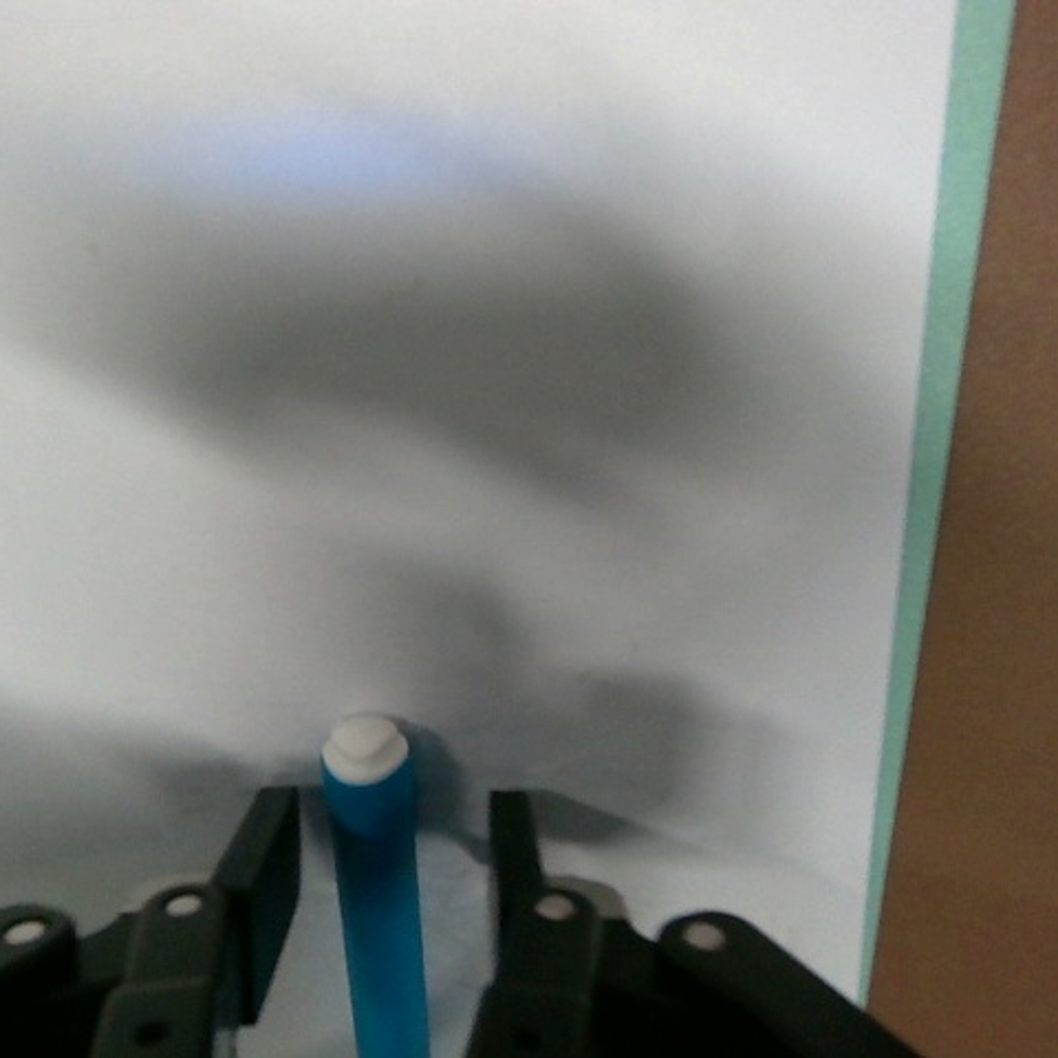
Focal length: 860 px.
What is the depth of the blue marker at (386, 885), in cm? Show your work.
Real size ≈ 1.5 cm
Endpoints: (338, 890), (419, 883)
Size in the image = √((419 − 338)² + (890 − 883)²) = 81 px
Depth = focal length × real size / size in the image = 860 × 1.5 / 81 = 15.9 cm
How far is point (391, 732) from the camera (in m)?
0.153
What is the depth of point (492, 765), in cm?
15.9
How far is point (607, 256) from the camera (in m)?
0.127
